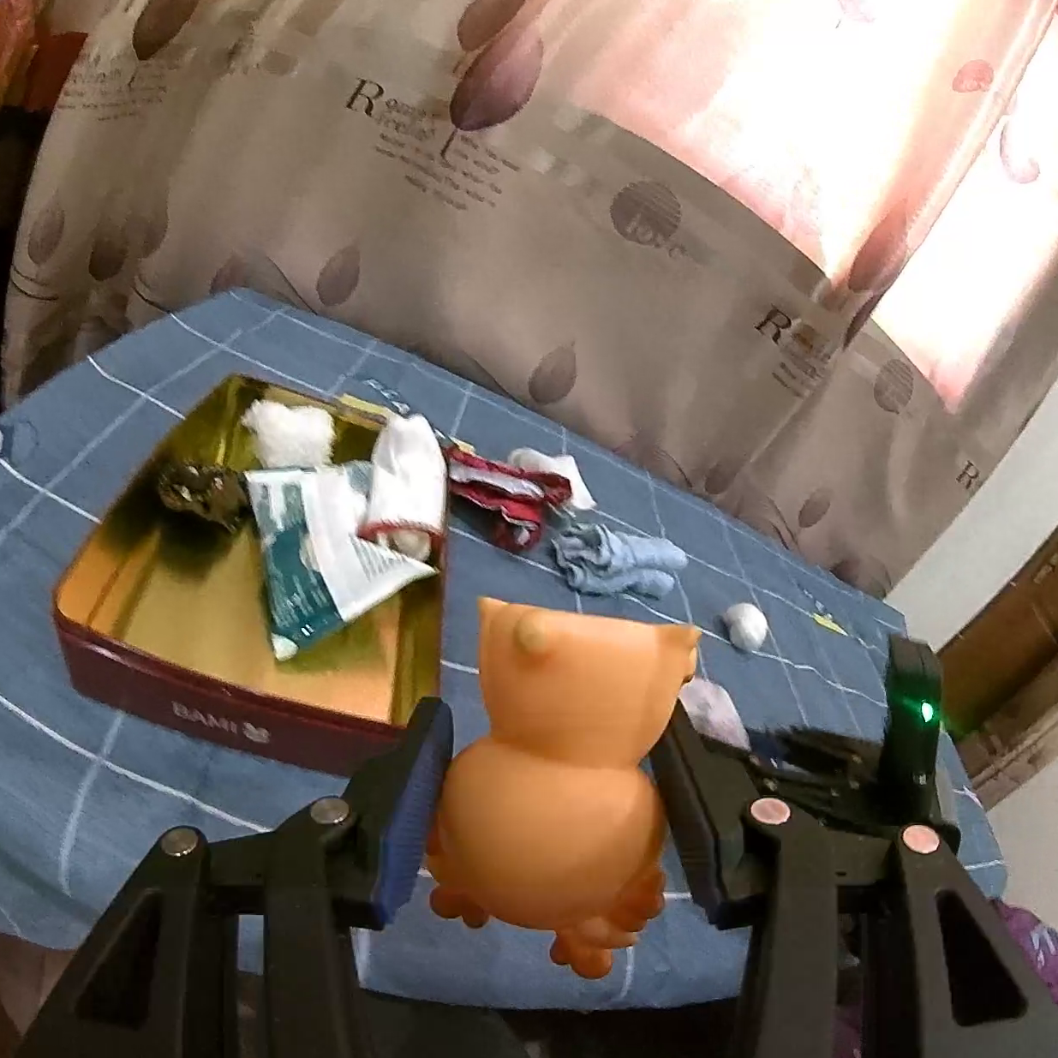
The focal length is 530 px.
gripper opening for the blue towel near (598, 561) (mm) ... 50
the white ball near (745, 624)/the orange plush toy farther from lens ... white ball
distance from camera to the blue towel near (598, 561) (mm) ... 393
